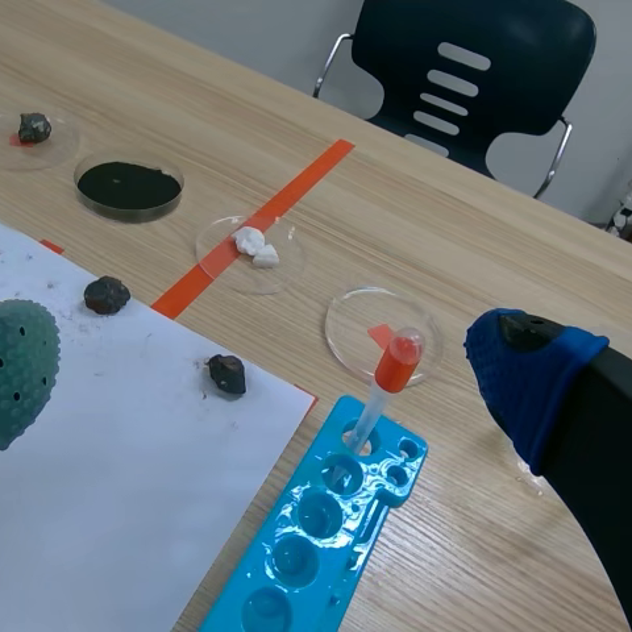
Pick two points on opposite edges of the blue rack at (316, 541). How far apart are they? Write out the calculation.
Real size ≈ 4.4 cm
Edge pixels: (271, 511), (364, 567)
Apparent size = √((364 - 271)² + (567 - 511)²) = 109 px
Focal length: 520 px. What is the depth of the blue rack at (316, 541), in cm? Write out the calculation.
Distance = focal length × real size / apparent size = 520 × 4.4 / 109 = 21.0 cm
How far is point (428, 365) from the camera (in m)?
0.37
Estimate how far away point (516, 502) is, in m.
0.32
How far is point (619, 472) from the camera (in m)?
0.08
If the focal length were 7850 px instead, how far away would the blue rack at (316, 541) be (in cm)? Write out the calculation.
Distance = focal length × real size / apparent size = 7850 × 4.4 / 109 = 316.9 cm
